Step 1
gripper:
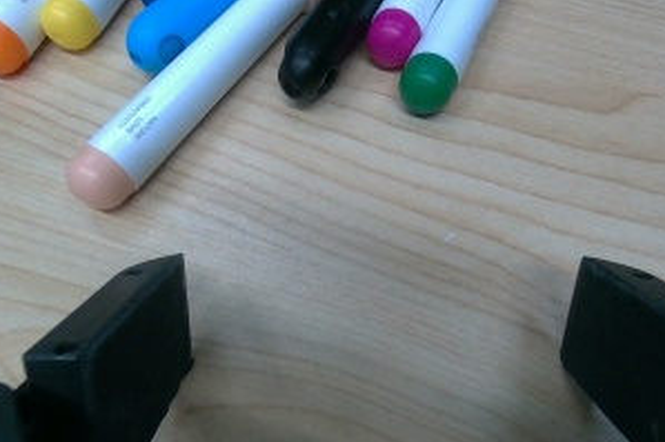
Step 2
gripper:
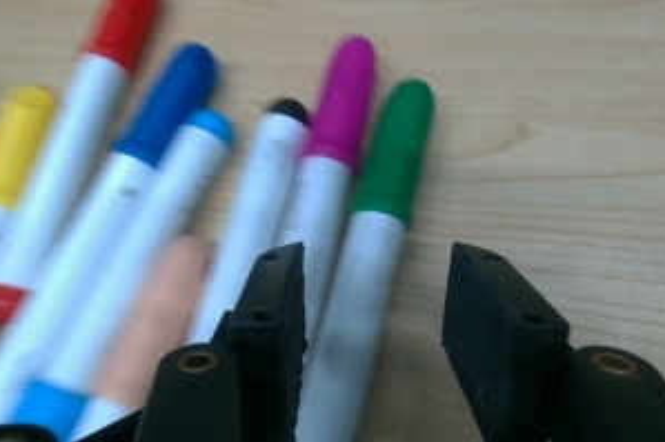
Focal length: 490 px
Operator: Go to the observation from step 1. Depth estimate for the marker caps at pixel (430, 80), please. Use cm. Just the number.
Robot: 12.4
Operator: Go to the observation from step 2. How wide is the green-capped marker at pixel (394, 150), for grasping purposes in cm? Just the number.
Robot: 1.5
